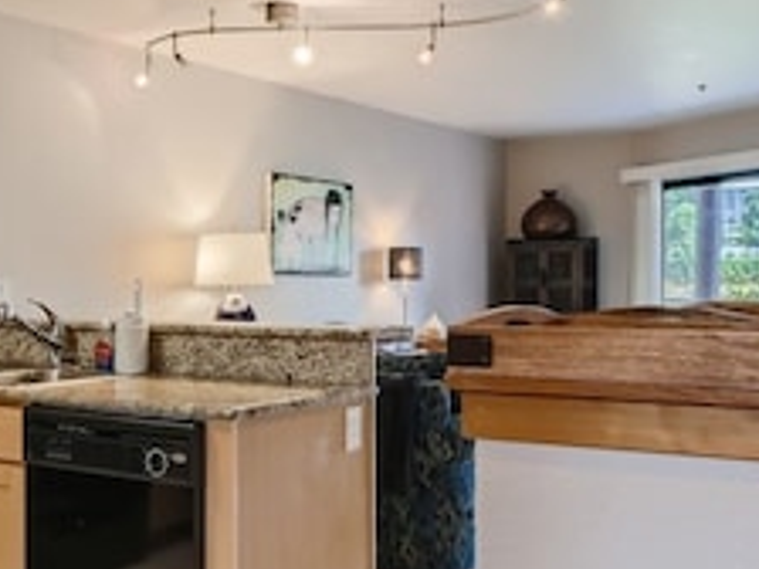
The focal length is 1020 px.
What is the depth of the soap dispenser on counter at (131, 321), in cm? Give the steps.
Opposite edges: (136, 279), (134, 375)
True span ≈ 31.4 cm
Span in the image = √((136 − 134)² + (375 − 279)²) = 96 px
Distance = focal length × true span / span in the image = 1020 × 31.4 / 96 = 333.6 cm
